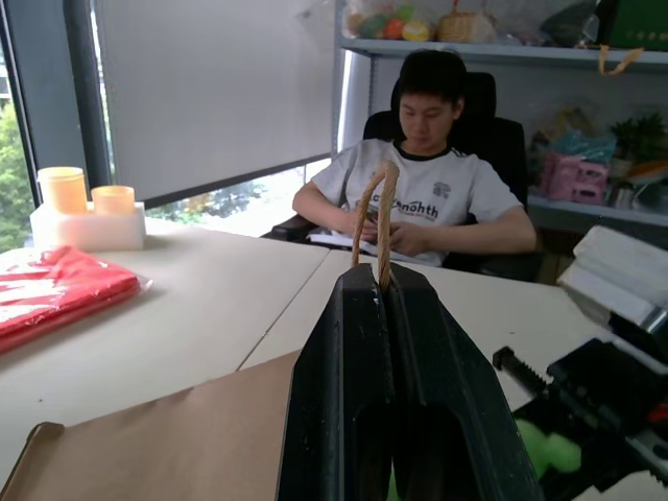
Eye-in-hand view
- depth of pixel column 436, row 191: 107.7 centimeters
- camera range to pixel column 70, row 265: 53.1 centimeters
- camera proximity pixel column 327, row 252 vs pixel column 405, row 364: Pixel column 405, row 364
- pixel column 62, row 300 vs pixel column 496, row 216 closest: Pixel column 62, row 300
